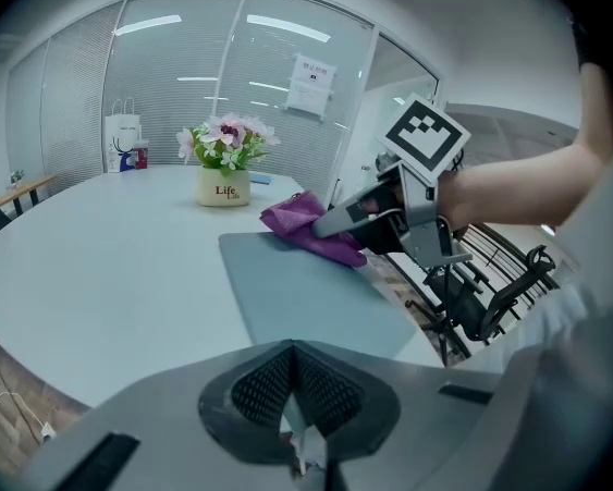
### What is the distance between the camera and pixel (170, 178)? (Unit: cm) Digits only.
45.9

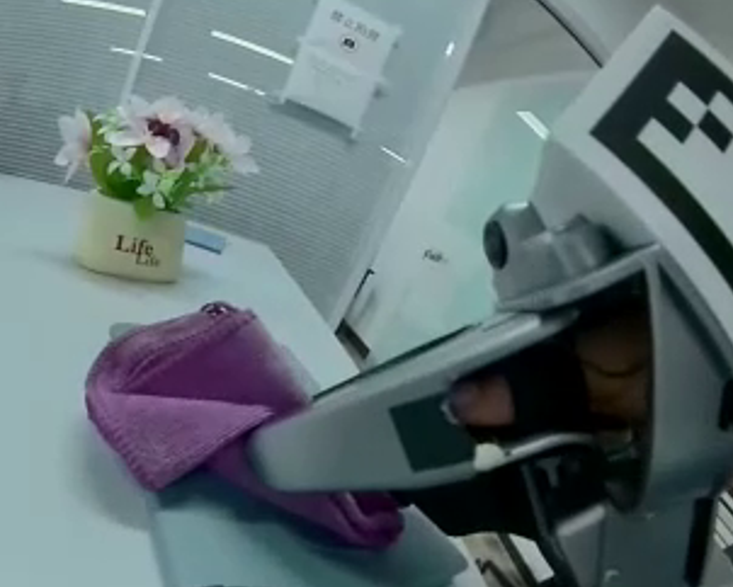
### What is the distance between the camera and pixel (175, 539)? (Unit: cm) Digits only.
9.7

